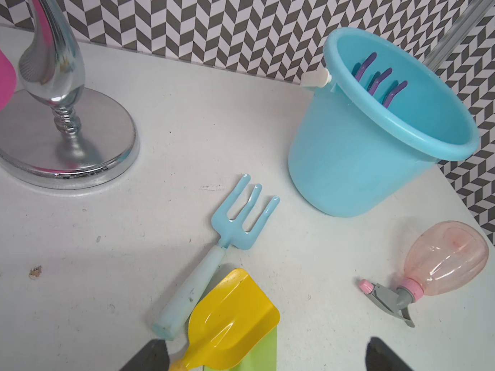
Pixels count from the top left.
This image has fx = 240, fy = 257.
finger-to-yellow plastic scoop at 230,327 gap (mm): 179
